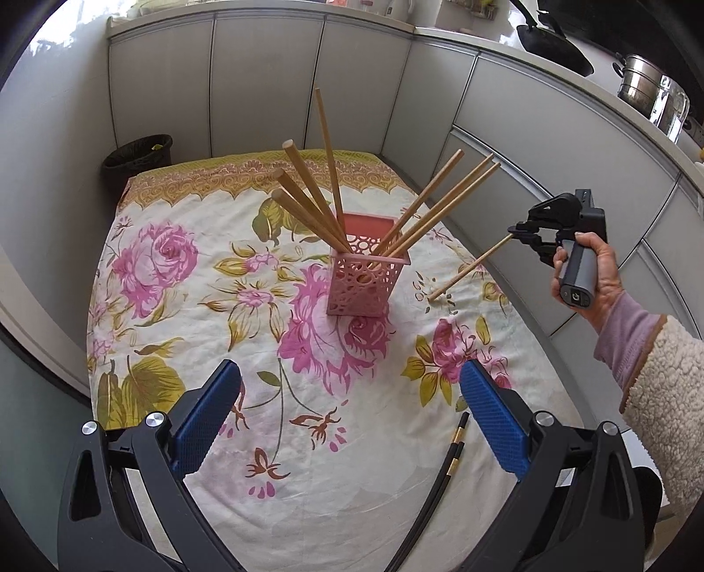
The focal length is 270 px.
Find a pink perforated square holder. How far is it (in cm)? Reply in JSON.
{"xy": [363, 280], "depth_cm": 27.9}
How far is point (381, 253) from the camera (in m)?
0.294
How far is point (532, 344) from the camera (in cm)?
34.6
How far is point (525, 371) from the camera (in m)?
0.313
